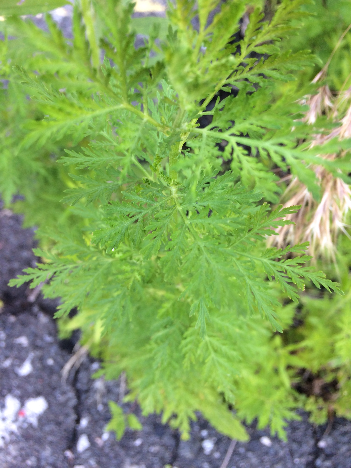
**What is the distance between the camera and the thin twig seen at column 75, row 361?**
I'd estimate 28.4 centimetres.

